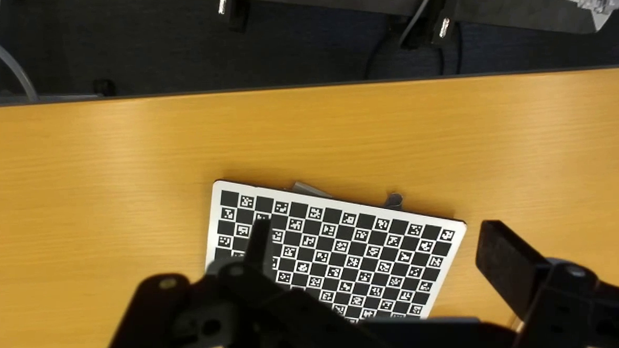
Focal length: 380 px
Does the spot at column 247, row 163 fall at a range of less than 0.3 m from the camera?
no

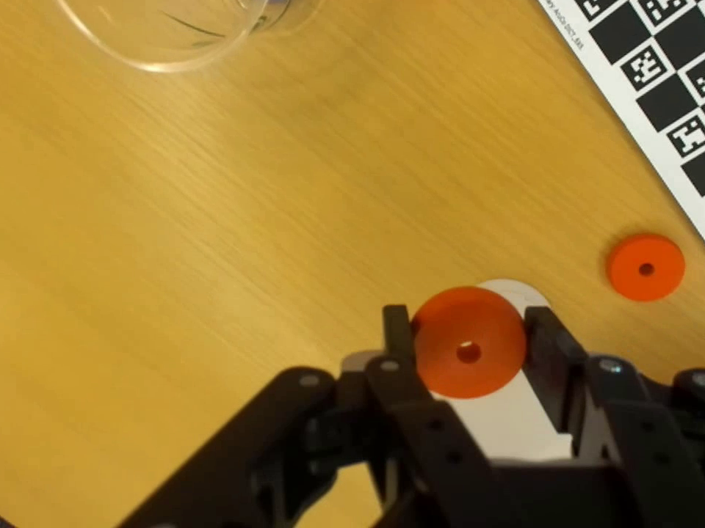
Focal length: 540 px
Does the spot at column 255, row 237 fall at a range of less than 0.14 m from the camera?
no

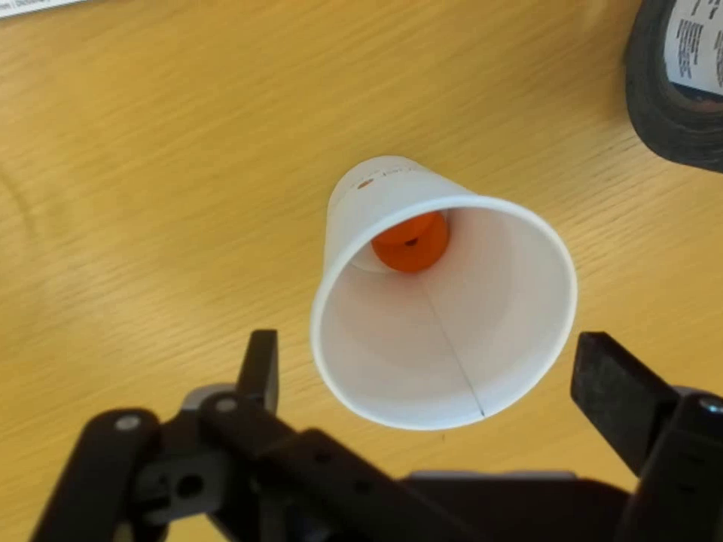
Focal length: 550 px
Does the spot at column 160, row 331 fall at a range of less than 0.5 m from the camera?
yes

